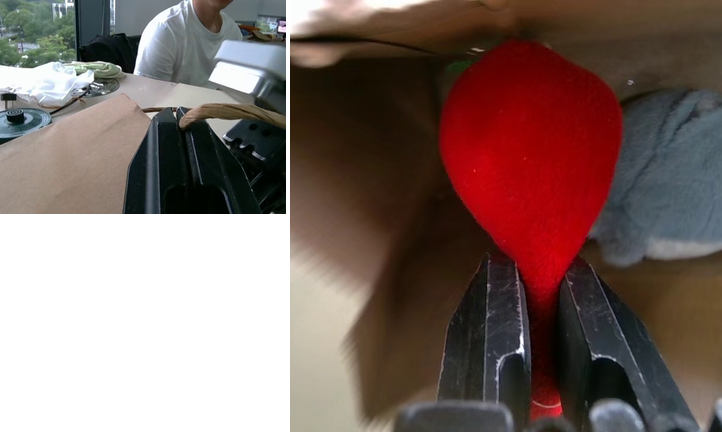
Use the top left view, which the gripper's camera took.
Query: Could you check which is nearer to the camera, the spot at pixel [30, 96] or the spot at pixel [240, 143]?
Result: The spot at pixel [240, 143] is closest.
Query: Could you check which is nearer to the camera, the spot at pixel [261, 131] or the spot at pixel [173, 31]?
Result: The spot at pixel [261, 131] is closest.
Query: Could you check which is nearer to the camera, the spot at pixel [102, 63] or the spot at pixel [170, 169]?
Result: The spot at pixel [170, 169] is closest.
